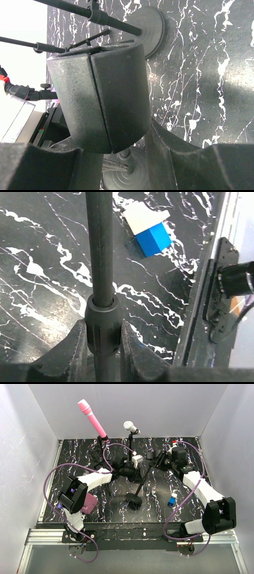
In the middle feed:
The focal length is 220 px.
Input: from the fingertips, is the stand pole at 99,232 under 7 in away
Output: Yes
